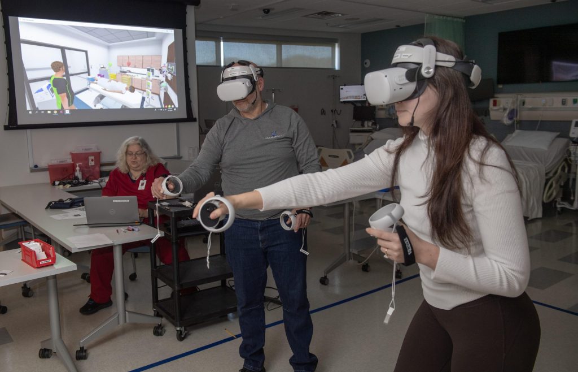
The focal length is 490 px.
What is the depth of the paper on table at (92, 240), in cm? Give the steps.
Edge pixels: (71, 243), (109, 238)
True size: about 22.9 cm
Size in pixels = sqrt((109 - 71)^2 + (243 - 238)^2) = 38 px
Distance = focal length * true size / size in pixels = 490 * 22.9 / 38 = 295.3 cm
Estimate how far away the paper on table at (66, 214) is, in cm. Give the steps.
Edge pixels: (50, 215), (85, 212)
True size: about 26.2 cm
Size in pixels = sqrt((85 - 50)^2 + (215 - 212)^2) = 35 px
Distance = focal length * true size / size in pixels = 490 * 26.2 / 35 = 366.8 cm
